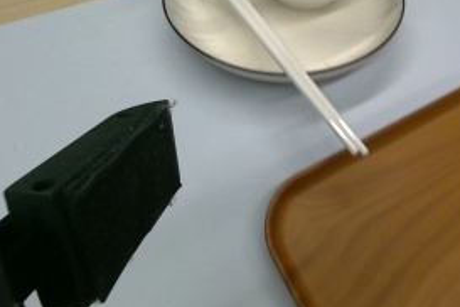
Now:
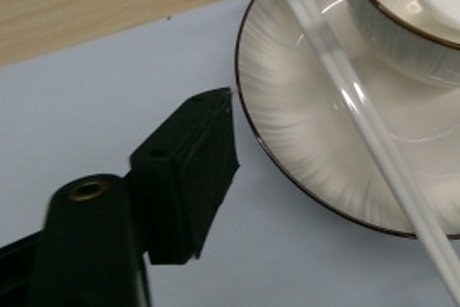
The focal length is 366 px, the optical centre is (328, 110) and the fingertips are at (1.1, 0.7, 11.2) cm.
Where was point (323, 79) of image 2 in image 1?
[232, 16]
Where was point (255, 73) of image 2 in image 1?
[181, 11]
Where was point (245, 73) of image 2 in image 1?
[173, 9]
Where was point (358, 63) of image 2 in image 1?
[256, 5]
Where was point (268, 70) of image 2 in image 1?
[191, 12]
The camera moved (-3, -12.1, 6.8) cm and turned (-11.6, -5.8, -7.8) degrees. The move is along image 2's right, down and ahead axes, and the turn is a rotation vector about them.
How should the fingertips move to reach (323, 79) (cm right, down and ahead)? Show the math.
Match in image 1: (232, 16)
Lens distortion: small
Without the rotation = (232, 16) rotated by (11.6, 5.8, 7.8) degrees = (284, -76)
Shift in y = -76 - 79 = -155 px
Pixels from centre = -76 - 110 = -186 px
Depth = (focal length · move down - pixels from centre · move ahead) / shift = (366 · (-12.1) - (-186) · 6.8) / (-155) = (-4428.6 - (-1264.8)) / (-155) = -3163.8 / (-155) = 20.4 cm
Right of the camera = (x - centre x) · depth / focal length = (323 - 328) · 20.4 / 366 = -0.3 cm
Down from the camera = (y - centre y) · depth / focal length = (79 - 110) · 20.4 / 366 = -1.7 cm
From the fingertips = (right, down, depth) - fingertips = (-0.3, -1.7, 20.4) - (1.1, 0.7, 11.2) = (-1.4, -2.4, 9.2) cm
Between the fingers? no
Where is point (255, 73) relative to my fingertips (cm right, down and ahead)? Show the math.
Match in image 1: (181, 11)
Lens distortion: small
Without the rotation = (181, 11) rotated by (11.6, 5.8, 7.8) degrees = (233, -87)
Shift in y = -87 - 73 = -160 px
Pixels from centre = -87 - 110 = -197 px
Depth = (focal length · move down - pixels from centre · move ahead) / shift = (366 · (-12.1) - (-197) · 6.8) / (-160) = (-4428.6 - (-1339.6)) / (-160) = -3089 / (-160) = 19.3 cm
Right of the camera = (x - centre x) · depth / focal length = (255 - 328) · 19.3 / 366 = -3.8 cm
Down from the camera = (y - centre y) · depth / focal length = (73 - 110) · 19.3 / 366 = -2.0 cm
From the fingertips = (right, down, depth) - fingertips = (-3.8, -2.0, 19.3) - (1.1, 0.7, 11.2) = (-4.9, -2.7, 8.1) cm
Between the fingers? no
